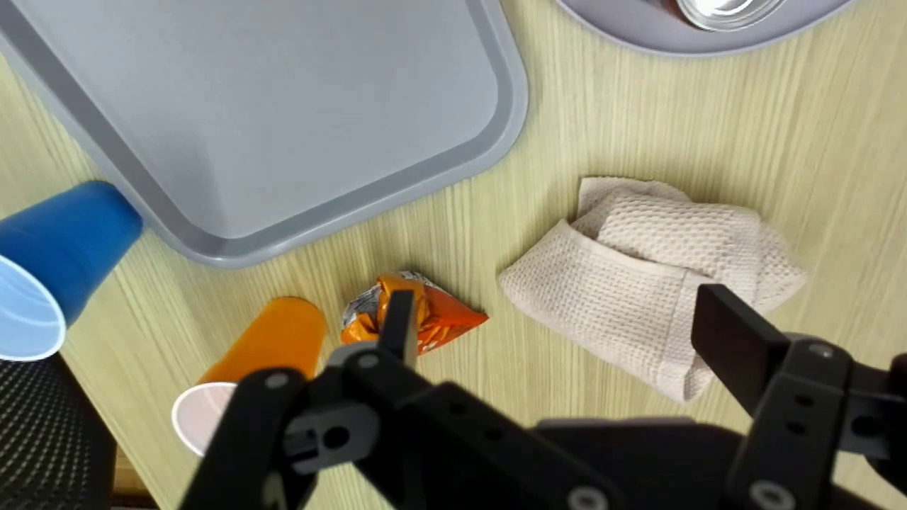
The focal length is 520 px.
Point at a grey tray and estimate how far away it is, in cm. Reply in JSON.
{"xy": [275, 115], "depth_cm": 36.4}
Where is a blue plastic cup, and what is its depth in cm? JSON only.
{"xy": [71, 236], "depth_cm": 34.2}
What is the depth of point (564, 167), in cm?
37.7
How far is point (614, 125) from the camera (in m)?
0.359
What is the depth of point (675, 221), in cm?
33.4
